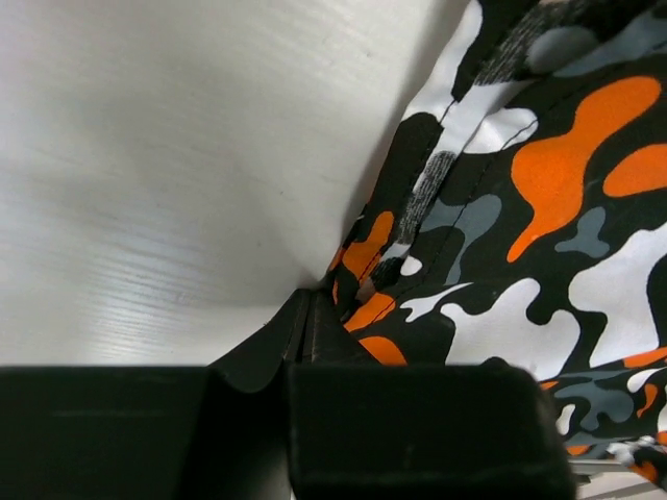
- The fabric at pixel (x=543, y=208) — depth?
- 121 millimetres.
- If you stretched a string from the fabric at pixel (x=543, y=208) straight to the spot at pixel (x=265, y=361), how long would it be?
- 93 millimetres.
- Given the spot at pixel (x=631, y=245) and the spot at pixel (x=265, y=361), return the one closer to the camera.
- The spot at pixel (x=265, y=361).
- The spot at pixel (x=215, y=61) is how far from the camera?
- 78 millimetres.
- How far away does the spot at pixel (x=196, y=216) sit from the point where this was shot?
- 107 millimetres.
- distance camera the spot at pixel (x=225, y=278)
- 128 millimetres.
